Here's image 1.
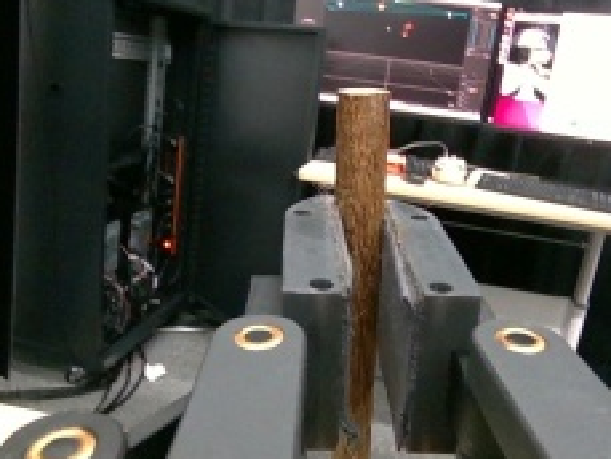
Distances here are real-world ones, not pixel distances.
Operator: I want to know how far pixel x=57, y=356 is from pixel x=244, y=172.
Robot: Approximately 0.78 m.
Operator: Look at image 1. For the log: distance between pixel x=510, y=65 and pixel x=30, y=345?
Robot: Approximately 1.60 m.
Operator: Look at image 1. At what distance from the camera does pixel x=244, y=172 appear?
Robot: Approximately 1.85 m.
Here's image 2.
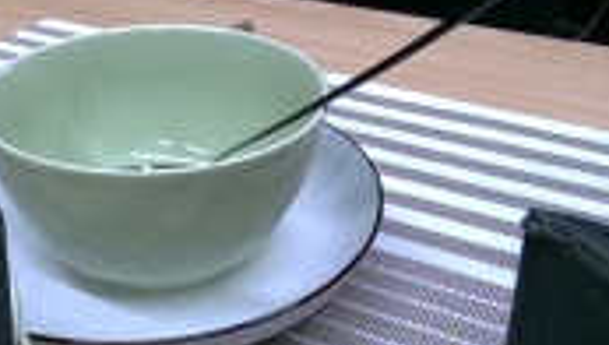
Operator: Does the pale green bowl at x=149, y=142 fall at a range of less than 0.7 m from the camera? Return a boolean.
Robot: True
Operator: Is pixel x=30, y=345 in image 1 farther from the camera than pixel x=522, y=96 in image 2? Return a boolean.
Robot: True
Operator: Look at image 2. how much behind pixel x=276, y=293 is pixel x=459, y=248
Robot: Approximately 0.04 m.
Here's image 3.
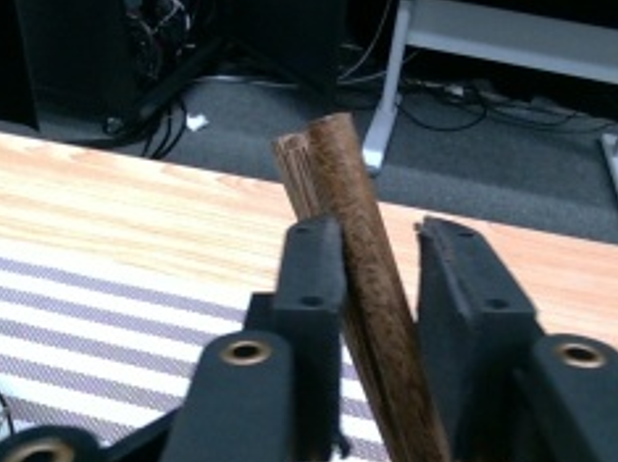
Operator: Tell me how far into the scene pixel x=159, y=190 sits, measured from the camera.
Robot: Approximately 0.44 m.
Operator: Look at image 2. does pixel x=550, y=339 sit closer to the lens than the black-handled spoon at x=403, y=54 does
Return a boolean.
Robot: True
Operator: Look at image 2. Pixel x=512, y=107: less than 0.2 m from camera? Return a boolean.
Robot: False
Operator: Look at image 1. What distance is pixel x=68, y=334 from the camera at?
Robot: Approximately 1.65 m.
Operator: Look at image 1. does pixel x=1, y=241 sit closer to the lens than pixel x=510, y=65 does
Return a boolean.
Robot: True
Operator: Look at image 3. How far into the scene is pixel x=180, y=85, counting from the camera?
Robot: Approximately 1.75 m.
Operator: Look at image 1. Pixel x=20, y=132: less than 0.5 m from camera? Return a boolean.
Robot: False
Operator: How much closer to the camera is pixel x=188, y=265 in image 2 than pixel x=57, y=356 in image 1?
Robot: 1.43 m.
